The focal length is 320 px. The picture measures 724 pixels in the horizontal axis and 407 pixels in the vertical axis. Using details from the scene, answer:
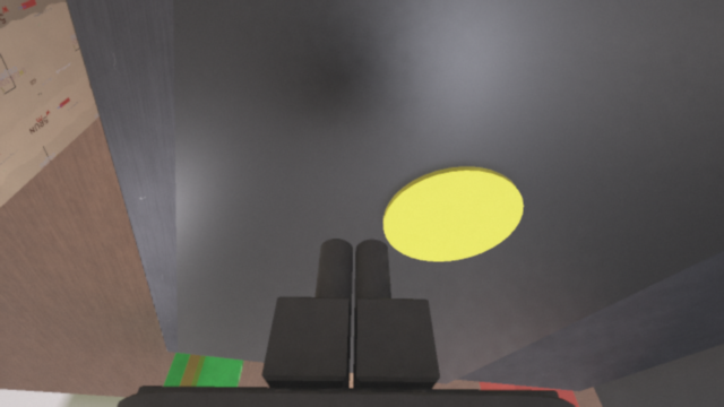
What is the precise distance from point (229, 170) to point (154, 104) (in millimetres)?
49

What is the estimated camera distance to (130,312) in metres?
2.027

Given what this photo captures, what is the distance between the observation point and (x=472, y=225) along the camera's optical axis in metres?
0.221

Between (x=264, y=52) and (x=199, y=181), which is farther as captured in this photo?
(x=199, y=181)

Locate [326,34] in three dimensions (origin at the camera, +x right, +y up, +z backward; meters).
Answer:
(-0.015, 0.073, -0.135)

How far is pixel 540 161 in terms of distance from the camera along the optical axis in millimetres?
186

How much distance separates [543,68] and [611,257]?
0.641 feet

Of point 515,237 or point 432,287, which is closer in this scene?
point 515,237

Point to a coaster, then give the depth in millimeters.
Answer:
(453, 214), 213 millimeters

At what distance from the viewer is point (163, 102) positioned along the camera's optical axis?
0.519 ft

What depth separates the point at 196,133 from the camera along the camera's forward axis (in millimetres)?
170

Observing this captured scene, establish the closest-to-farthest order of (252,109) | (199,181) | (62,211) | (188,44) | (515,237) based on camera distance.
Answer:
(188,44) → (252,109) → (199,181) → (515,237) → (62,211)

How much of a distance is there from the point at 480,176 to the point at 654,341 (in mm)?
407

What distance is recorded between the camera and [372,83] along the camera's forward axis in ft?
0.496

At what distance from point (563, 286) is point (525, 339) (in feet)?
0.419

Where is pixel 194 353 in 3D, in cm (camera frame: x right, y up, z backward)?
(-21.6, -19.3, -40.5)

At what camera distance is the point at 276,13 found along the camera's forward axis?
0.129m

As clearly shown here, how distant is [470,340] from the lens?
1.260 feet
